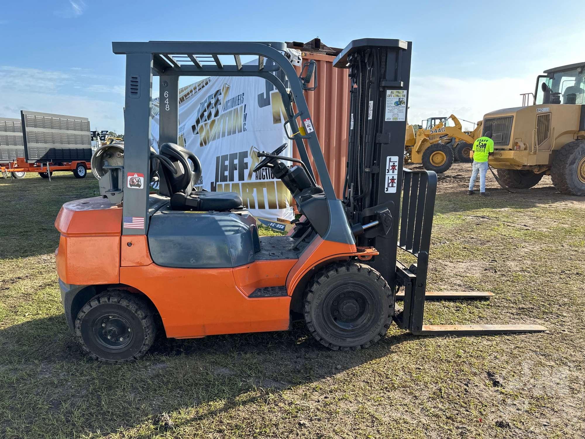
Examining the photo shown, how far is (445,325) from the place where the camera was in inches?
155

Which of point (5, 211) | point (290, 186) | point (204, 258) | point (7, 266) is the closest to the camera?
point (204, 258)

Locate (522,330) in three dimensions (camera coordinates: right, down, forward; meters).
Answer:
(2.21, 1.06, 3.78)

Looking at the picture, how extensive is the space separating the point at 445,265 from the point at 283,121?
4132 mm

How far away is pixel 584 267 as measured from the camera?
5.69 metres

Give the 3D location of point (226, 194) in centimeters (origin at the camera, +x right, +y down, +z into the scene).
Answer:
(-67, -25, 399)

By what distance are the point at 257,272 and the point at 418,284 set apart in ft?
4.73

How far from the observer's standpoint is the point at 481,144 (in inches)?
480

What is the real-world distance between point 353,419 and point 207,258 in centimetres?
159

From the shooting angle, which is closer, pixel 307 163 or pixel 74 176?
pixel 307 163

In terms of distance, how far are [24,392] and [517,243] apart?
7330 mm

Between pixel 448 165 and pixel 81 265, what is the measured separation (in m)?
18.3

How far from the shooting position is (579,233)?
25.0 ft

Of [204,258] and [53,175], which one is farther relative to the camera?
[53,175]

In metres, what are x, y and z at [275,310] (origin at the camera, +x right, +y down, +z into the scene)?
(-0.14, 0.75, 3.27)

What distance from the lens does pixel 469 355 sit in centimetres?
337

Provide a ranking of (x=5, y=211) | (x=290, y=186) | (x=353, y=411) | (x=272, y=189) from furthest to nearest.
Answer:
(x=5, y=211)
(x=272, y=189)
(x=290, y=186)
(x=353, y=411)

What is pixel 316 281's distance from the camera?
3.32 metres

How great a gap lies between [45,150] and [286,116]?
17.9m

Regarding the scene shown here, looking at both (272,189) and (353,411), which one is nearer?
(353,411)

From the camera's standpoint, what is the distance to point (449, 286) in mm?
5035

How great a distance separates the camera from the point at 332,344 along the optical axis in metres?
3.42

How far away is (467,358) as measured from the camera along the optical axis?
10.9 feet
